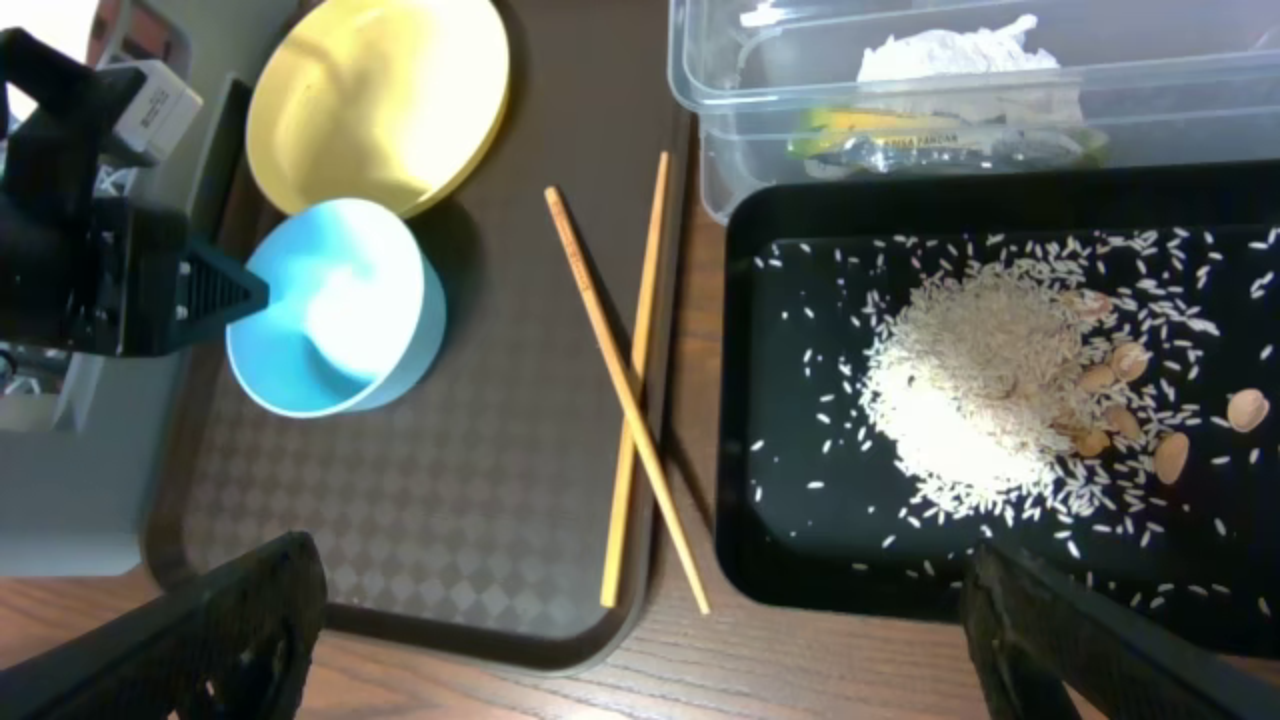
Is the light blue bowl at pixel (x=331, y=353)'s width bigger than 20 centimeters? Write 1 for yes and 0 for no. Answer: 0
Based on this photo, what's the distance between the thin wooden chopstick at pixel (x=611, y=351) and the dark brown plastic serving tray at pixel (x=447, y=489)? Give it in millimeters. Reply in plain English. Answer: The thin wooden chopstick at pixel (x=611, y=351) and the dark brown plastic serving tray at pixel (x=447, y=489) are 115 millimeters apart.
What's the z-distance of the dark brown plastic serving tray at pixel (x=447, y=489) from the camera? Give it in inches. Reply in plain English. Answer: In camera coordinates, the dark brown plastic serving tray at pixel (x=447, y=489) has a depth of 13.6 inches.
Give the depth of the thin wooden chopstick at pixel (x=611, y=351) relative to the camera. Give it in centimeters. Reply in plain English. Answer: The estimated depth of the thin wooden chopstick at pixel (x=611, y=351) from the camera is 33.2 centimeters.
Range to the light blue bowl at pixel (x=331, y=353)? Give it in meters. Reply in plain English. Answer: The light blue bowl at pixel (x=331, y=353) has a depth from the camera of 0.381 meters.
